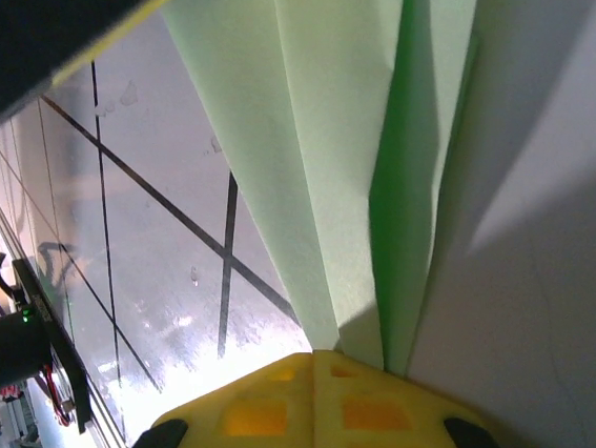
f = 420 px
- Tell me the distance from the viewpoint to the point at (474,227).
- 6.1 cm
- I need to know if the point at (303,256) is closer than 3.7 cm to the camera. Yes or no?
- no
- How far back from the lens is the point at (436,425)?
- 6.1 cm
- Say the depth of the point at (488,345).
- 6.3 cm
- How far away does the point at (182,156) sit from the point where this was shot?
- 12.4 cm
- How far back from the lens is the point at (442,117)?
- 6.2 cm
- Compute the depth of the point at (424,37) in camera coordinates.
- 6.1 cm
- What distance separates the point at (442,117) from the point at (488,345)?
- 3.6 cm
